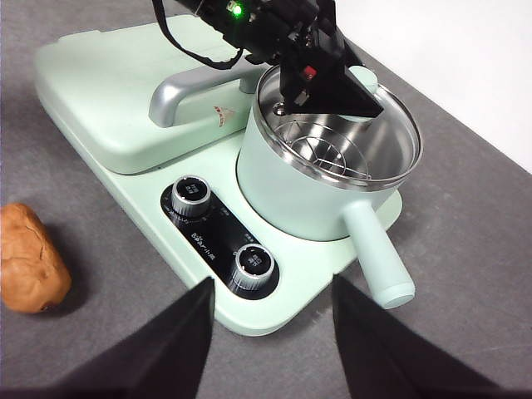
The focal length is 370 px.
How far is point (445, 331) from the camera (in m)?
0.406
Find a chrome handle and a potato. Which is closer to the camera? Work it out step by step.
Chrome handle: at (179, 85), depth ~ 33.1 cm
Potato: at (36, 276), depth ~ 28.5 cm
Depths: 28.5 < 33.1
Answer: potato
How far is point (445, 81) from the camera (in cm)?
67.8
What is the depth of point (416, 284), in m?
0.435
